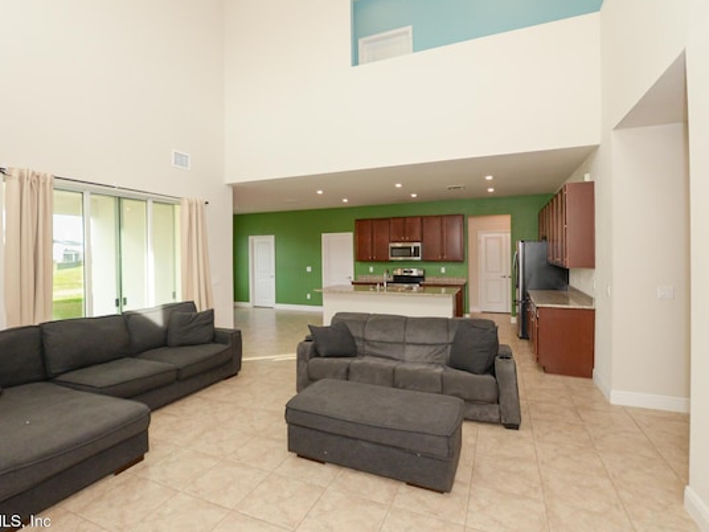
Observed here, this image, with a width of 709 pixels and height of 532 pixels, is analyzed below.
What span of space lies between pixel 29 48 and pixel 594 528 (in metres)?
5.84

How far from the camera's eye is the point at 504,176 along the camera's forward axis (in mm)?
6166

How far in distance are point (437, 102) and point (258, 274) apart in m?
7.42

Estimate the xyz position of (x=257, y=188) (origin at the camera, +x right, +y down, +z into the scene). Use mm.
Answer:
(-1762, -1389, 6735)

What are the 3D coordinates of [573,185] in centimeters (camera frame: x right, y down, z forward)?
(256, -94, 469)

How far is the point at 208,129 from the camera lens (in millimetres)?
5716

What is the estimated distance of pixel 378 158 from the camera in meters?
5.22

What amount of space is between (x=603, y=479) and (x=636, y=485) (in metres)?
0.18

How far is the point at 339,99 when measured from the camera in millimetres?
5384

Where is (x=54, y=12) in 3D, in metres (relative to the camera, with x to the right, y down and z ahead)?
(-3.08, -2.60, 3.70)

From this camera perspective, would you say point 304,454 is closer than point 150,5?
Yes

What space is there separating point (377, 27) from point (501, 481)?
677 centimetres

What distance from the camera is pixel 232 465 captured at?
8.77 feet

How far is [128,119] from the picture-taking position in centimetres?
447

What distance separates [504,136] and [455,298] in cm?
288

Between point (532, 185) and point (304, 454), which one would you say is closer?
point (304, 454)

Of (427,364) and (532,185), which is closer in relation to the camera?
(427,364)

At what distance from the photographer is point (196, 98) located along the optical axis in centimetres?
548

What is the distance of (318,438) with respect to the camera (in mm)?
2670

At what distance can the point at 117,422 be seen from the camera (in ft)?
7.95

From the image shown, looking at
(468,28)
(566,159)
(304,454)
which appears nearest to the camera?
(304,454)

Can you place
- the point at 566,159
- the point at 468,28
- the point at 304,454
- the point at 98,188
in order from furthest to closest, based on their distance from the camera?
the point at 468,28
the point at 566,159
the point at 98,188
the point at 304,454

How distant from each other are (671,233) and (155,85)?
19.7 ft
